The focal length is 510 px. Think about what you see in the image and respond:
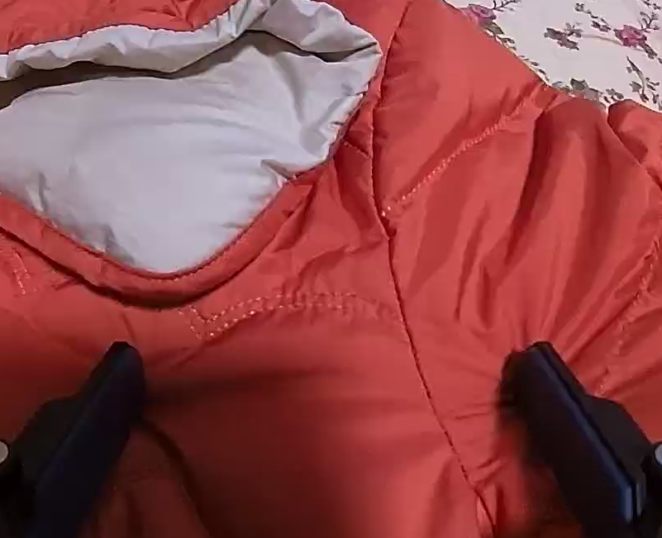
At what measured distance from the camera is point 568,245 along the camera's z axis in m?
0.113

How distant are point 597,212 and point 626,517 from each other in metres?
0.079

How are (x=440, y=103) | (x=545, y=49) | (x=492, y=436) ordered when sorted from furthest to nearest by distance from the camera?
(x=545, y=49), (x=440, y=103), (x=492, y=436)

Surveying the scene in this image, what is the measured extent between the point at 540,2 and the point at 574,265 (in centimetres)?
20.2

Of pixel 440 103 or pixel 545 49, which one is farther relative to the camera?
pixel 545 49

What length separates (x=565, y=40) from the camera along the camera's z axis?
21.9cm

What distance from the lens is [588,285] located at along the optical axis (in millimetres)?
107

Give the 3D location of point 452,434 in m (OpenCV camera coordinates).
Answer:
(0.024, 0.033, 0.096)

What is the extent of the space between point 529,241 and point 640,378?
0.042 m

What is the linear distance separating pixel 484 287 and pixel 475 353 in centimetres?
1.6

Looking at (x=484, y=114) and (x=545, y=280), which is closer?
(x=545, y=280)

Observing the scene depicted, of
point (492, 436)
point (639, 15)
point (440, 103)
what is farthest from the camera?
point (639, 15)

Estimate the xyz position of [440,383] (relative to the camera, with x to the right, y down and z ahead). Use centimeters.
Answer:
(2.2, 2.4, 10.1)

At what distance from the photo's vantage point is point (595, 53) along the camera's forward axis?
0.215 metres

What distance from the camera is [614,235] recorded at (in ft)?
0.358

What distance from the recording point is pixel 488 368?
0.104 metres

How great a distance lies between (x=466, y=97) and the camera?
135 mm

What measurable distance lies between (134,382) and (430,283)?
6.6 cm

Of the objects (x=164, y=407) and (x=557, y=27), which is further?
(x=557, y=27)

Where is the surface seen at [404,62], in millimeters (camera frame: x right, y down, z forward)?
(22, -60, 139)

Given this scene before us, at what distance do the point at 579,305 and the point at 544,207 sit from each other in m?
0.026

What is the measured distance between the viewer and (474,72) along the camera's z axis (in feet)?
0.470

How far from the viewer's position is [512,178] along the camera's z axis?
0.412 feet
